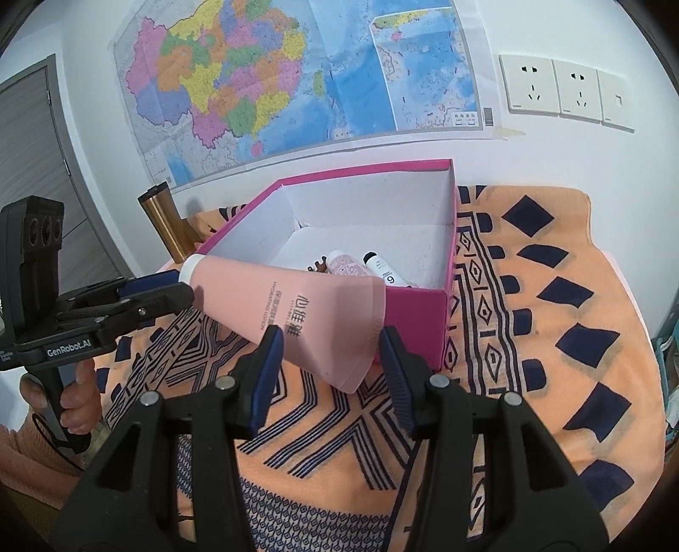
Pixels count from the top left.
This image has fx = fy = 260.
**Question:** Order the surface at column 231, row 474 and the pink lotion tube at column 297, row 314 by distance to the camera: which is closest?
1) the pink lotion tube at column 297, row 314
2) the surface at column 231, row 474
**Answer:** 2

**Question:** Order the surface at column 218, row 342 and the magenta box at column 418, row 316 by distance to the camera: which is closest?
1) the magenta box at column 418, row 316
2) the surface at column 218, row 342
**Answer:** 1

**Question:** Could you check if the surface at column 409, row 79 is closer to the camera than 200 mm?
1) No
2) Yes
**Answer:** 1

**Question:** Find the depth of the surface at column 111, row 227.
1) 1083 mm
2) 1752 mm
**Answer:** 1

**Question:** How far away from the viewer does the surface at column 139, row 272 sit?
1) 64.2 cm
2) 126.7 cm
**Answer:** 2

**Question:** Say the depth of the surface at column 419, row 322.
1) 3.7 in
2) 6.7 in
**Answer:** 2

